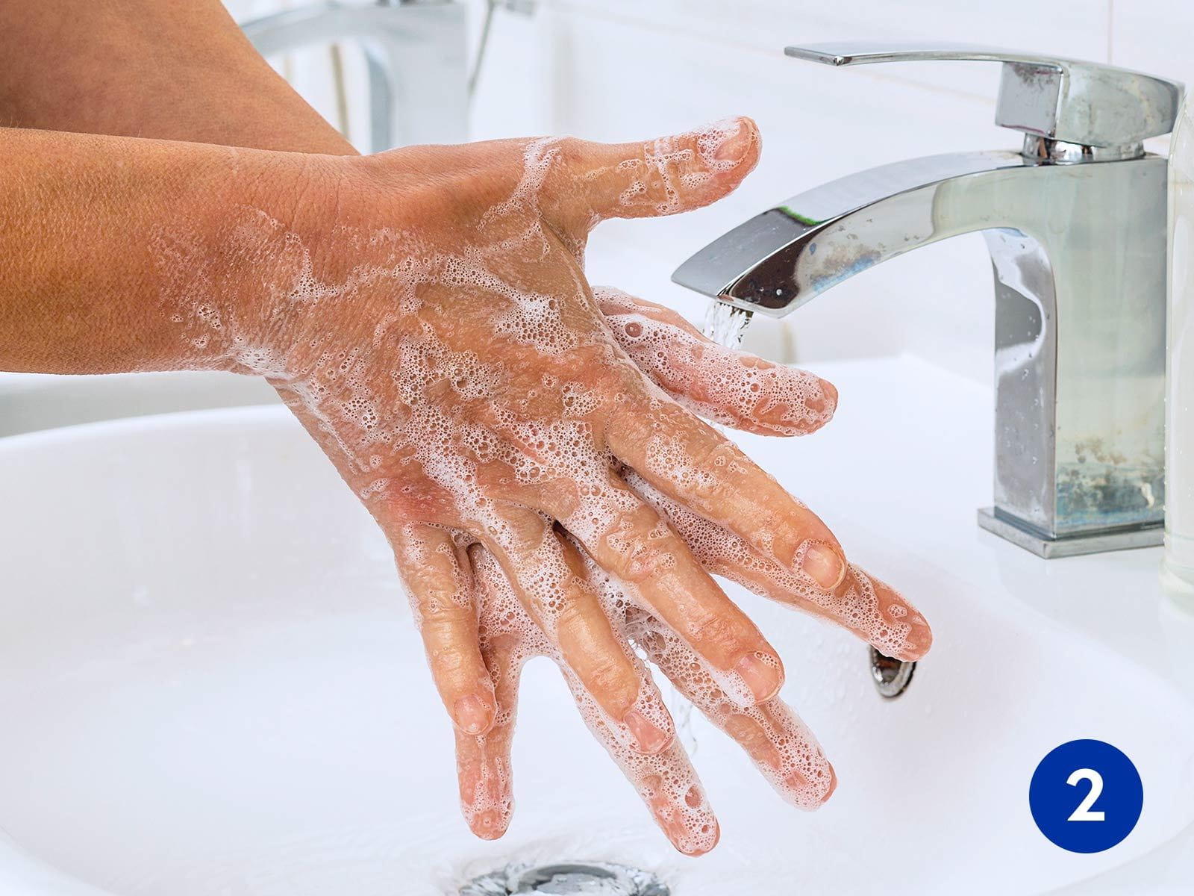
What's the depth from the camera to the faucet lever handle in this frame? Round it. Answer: The faucet lever handle sits about 22 inches away.
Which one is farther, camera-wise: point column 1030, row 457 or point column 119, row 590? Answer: That's point column 119, row 590.
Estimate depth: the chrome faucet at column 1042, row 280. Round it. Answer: That's 23 inches.
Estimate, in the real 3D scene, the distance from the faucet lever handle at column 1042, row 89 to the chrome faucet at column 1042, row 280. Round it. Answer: Roughly 2 inches.
